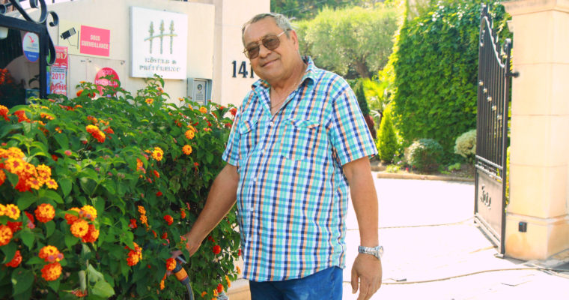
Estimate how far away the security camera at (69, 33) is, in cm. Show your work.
Edges: (61, 37), (75, 29)
Physical span ≈ 10.8 cm
Apparent span = √((75 − 61)² + (37 − 29)²) = 16 px
Focal length ≈ 550 px
Depth = focal length × physical span / apparent span = 550 × 10.8 / 16 = 371.2 cm
